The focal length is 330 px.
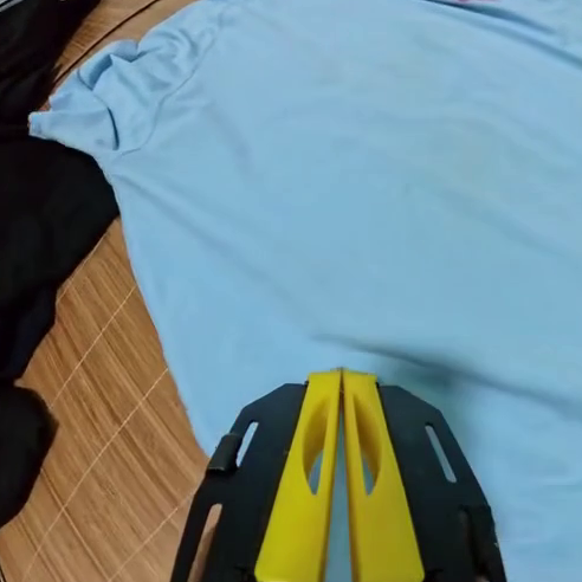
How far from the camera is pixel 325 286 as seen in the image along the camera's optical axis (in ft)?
0.606

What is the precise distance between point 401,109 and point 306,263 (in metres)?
0.134

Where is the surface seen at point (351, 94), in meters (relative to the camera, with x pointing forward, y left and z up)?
(0.229, -0.039, 0.148)

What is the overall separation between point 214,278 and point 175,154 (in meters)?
0.115

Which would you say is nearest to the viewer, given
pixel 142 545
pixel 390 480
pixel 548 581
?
pixel 390 480

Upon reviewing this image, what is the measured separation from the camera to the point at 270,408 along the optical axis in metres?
0.099

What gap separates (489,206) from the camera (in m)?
0.175

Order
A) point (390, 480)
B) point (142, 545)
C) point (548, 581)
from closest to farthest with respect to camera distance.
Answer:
1. point (390, 480)
2. point (548, 581)
3. point (142, 545)

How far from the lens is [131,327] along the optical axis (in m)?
0.218

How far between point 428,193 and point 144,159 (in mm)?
211

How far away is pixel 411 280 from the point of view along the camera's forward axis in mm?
173

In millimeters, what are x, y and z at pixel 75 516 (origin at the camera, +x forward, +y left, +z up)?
(184, 172, -153)

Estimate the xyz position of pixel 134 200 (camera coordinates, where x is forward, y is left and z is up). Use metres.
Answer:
(0.244, 0.119, 0.074)

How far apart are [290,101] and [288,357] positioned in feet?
0.619

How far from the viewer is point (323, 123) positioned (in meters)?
0.224

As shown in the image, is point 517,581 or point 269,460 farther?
point 517,581

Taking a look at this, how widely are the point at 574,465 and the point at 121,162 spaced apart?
1.245ft

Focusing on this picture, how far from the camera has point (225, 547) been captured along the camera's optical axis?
5.5 cm

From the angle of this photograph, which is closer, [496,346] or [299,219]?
[496,346]

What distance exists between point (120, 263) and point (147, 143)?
0.332ft

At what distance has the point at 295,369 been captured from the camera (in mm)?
181

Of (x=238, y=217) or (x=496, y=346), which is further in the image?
(x=238, y=217)

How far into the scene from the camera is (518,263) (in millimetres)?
161
